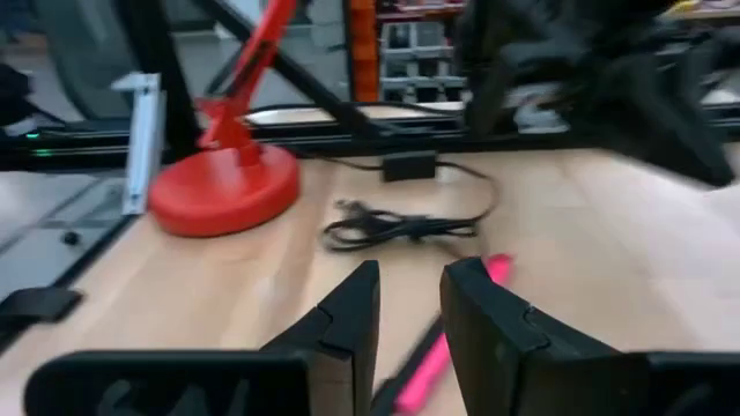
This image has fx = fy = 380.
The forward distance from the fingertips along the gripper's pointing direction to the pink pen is 4 cm.
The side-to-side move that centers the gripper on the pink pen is 1 cm right.
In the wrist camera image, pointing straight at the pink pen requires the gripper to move down.
